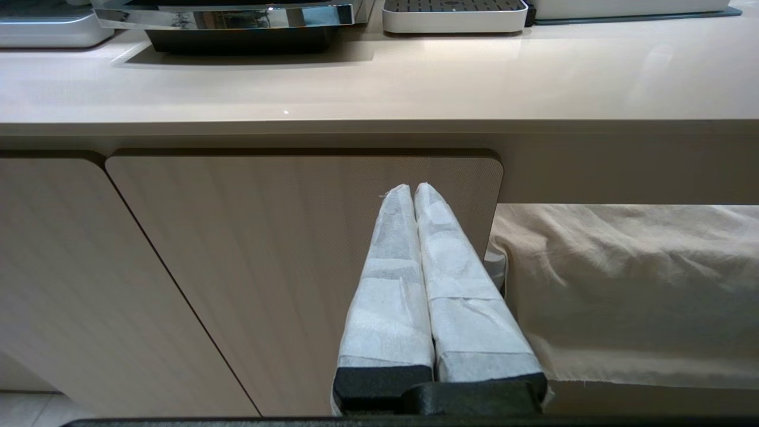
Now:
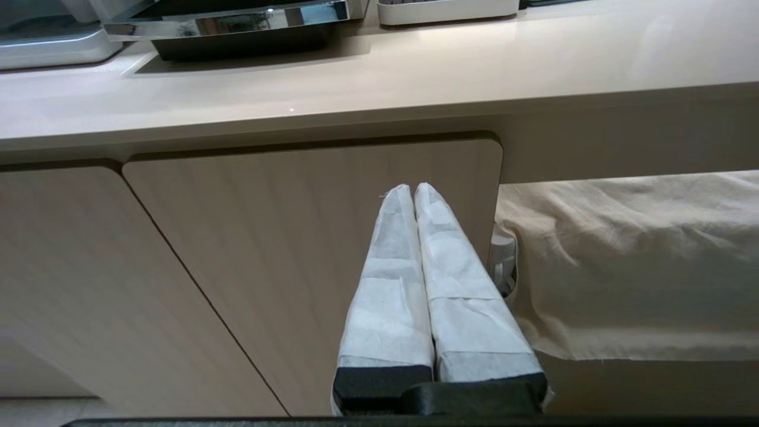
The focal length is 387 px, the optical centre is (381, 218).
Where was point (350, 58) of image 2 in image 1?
[351, 64]
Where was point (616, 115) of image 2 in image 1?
[618, 142]
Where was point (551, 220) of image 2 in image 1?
[542, 239]
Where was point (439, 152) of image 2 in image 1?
[437, 167]
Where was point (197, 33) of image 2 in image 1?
[194, 26]
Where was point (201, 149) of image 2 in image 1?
[191, 147]
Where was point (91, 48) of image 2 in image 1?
[80, 32]
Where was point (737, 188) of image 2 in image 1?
[725, 218]
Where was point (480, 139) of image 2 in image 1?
[480, 157]
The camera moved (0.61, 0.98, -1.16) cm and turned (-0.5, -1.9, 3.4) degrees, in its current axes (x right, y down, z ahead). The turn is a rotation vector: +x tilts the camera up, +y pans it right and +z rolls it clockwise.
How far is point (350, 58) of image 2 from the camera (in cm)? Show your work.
Same point in image 1: (351, 64)
Lens distortion: small
Without the rotation = (351, 64) rotated by (0.5, 1.9, -3.4) degrees = (355, 62)
Parallax in x = 355 - 350 = 5 px, too small to triangulate
Estimated depth ~ 45.9 cm
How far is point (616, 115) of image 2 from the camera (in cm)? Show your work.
Same point in image 1: (618, 142)
Lens distortion: small
Without the rotation = (618, 142) rotated by (0.5, 1.9, -3.4) degrees = (631, 122)
Parallax in x = 631 - 616 = 15 px
Pixels from centre = 631 - 381 = 250 px
Depth = (focal length * move right - pixels from centre * move ahead) / parallax = (387 * 0.61 - 250 * (-1.16)) / 15 = (236.07 - (-290)) / 15 = 526.07 / 15 = 35.1 cm
